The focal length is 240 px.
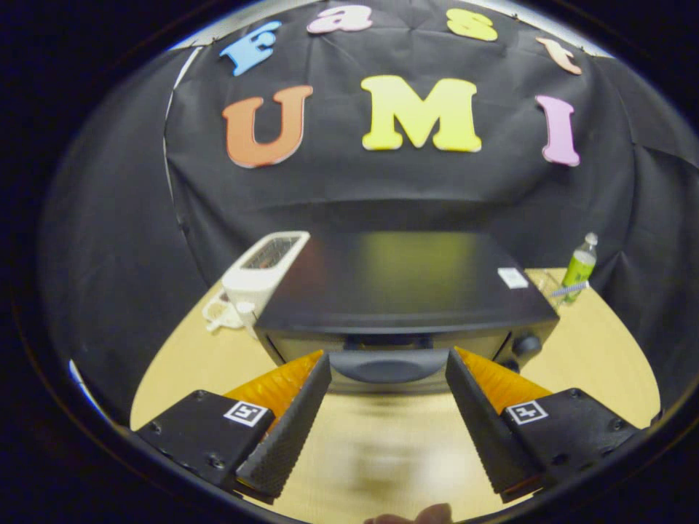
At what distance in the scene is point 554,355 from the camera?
0.943 feet

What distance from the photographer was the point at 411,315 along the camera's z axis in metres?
0.21

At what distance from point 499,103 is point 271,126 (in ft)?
2.41

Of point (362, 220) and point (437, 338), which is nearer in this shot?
point (437, 338)

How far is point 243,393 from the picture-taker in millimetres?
92

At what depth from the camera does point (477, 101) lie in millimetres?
475

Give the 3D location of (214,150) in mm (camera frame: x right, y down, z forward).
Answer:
(-498, -440, 623)

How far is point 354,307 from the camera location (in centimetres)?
22.7

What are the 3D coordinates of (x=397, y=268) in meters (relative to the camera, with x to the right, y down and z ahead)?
(0.060, 0.009, 0.291)

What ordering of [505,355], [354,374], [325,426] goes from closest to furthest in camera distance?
[354,374] → [505,355] → [325,426]

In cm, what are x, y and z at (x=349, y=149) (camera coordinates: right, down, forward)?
(-1.3, -37.9, 61.9)

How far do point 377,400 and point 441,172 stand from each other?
0.68 meters

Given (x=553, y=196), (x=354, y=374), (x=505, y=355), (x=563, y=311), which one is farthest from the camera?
(x=553, y=196)

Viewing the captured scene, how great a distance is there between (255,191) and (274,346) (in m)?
0.64

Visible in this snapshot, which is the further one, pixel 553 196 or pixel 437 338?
pixel 553 196

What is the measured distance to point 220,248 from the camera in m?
0.80

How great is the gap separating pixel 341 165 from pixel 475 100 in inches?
19.82

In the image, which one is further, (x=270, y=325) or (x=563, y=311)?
(x=563, y=311)

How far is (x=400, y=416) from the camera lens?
0.841 ft

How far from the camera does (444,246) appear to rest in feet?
1.10

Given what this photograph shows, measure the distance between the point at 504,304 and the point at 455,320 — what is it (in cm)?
6.3

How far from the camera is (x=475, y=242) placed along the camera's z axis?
1.109 feet

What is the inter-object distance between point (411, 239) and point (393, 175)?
0.37 metres
